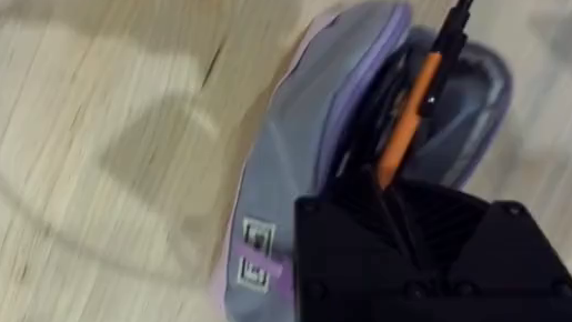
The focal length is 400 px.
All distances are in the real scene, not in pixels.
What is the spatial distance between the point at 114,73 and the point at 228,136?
0.077 meters

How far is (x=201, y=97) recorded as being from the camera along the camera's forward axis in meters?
0.257

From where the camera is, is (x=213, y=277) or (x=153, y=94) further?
(x=213, y=277)

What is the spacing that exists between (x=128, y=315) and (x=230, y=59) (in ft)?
0.599

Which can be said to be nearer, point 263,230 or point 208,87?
point 263,230

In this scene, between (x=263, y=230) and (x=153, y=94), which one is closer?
(x=263, y=230)

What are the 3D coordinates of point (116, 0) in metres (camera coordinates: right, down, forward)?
(-0.099, -0.094, 0.236)

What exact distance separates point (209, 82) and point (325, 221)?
0.143 meters

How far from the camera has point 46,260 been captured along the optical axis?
253 mm

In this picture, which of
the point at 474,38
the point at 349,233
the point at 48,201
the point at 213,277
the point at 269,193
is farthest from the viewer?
the point at 474,38

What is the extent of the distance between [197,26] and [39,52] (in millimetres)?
90

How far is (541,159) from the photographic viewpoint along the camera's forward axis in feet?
1.081

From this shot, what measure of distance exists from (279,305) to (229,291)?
0.039m

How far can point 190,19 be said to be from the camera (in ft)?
0.811

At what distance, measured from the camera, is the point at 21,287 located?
0.829 feet

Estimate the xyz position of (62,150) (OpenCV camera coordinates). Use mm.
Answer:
(-134, -6, 243)

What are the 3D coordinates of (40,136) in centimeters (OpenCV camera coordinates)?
(-14.5, -1.5, 23.9)

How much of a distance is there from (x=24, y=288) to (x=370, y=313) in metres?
0.237

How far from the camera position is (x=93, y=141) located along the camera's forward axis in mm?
246

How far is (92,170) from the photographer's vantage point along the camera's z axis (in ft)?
0.818

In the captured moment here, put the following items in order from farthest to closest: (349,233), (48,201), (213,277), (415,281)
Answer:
(213,277)
(48,201)
(349,233)
(415,281)

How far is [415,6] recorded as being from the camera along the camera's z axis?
11.06 inches

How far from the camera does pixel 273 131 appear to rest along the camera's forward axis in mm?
201
